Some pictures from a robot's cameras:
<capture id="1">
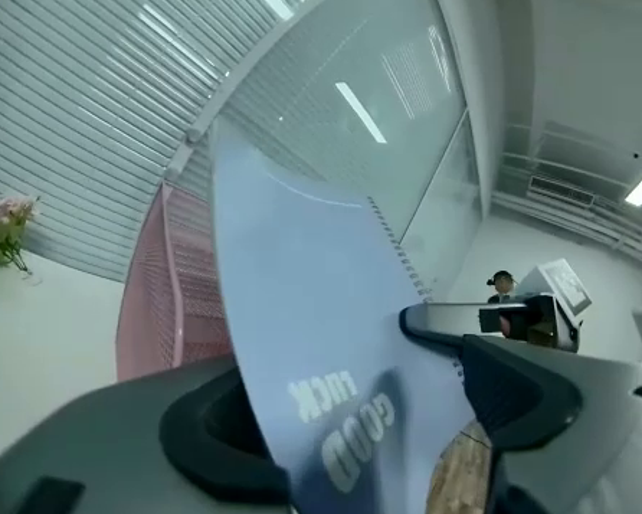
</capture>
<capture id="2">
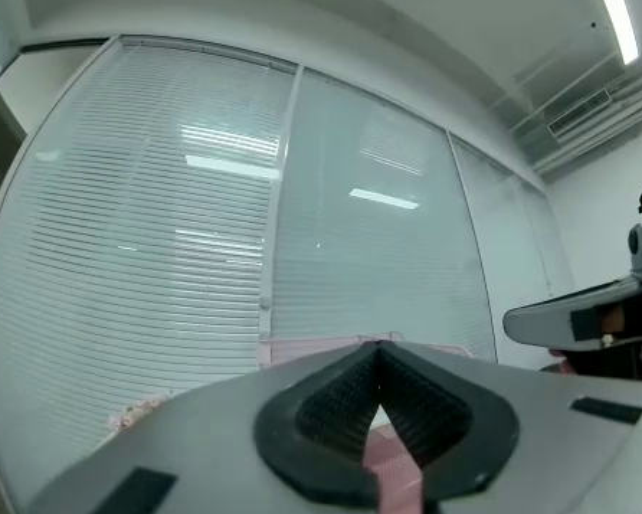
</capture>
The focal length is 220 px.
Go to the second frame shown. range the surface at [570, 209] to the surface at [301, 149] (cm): 331
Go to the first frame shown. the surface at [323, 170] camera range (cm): 68
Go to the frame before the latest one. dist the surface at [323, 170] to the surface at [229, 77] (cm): 38
